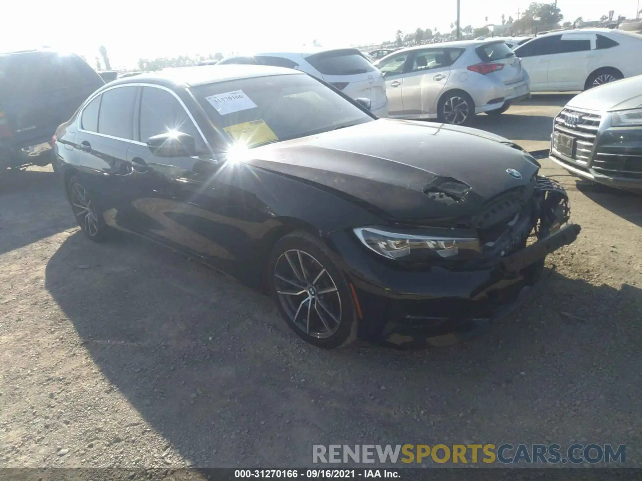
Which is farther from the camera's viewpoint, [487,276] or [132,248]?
[132,248]

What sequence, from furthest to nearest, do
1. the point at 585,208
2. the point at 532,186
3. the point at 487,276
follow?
1. the point at 585,208
2. the point at 532,186
3. the point at 487,276

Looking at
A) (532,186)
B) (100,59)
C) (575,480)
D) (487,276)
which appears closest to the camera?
(575,480)

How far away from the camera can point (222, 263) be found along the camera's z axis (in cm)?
364

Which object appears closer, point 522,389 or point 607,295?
point 522,389

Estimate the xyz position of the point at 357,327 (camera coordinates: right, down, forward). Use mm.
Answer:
(203, 483, 2773)

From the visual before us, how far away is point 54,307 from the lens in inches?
165

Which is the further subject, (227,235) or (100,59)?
(100,59)

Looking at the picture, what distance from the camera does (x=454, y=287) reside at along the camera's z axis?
8.27 feet

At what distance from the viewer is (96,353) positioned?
3.46 m

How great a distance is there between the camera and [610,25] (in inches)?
1698

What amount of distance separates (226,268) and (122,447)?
139 cm

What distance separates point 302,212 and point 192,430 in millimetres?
1322

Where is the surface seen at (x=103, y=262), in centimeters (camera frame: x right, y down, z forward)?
(-216, 22, 496)

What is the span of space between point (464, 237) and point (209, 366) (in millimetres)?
1758

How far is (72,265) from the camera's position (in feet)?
16.3

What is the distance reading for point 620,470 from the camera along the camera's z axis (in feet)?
7.08

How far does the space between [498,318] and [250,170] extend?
1750 millimetres

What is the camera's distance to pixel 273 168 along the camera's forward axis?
124 inches

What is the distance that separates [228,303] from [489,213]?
210 centimetres

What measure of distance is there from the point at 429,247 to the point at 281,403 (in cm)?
118

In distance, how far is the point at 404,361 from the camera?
3.00 meters

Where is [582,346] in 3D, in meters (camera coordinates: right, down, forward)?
(1.52, 0.61, 2.89)
